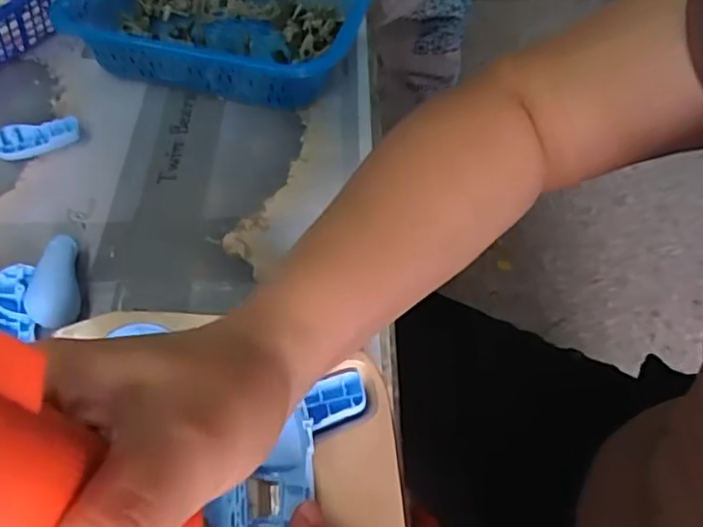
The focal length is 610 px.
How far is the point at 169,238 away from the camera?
410mm

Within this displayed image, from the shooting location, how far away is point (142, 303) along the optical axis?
1.272 ft

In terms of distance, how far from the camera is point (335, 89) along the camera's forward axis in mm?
506

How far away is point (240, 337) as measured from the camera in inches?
7.64

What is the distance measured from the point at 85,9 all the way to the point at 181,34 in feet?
0.298

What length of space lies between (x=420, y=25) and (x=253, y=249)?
0.828 metres

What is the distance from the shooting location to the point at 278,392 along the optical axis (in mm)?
186

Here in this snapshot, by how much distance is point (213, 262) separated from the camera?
40.6cm

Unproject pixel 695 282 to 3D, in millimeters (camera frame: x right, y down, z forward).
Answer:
(643, 31, 1279)

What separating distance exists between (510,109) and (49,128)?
355mm

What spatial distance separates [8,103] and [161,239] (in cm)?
22.9

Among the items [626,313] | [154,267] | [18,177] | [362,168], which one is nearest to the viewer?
[362,168]

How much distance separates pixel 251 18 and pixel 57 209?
25.8cm

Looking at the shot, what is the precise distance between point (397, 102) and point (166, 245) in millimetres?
879

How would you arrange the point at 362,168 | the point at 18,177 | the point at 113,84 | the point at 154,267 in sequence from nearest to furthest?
1. the point at 362,168
2. the point at 154,267
3. the point at 18,177
4. the point at 113,84

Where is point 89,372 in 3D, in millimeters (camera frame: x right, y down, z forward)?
(-71, 29, 157)

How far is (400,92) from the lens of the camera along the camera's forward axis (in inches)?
47.04

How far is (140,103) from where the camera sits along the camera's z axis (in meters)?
0.488

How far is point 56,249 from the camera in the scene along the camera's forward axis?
0.385m

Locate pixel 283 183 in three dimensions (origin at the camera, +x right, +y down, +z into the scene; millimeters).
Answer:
(-53, -61, 455)

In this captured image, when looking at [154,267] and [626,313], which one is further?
[626,313]

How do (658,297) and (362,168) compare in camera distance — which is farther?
(658,297)

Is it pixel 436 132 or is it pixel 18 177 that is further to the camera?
pixel 18 177
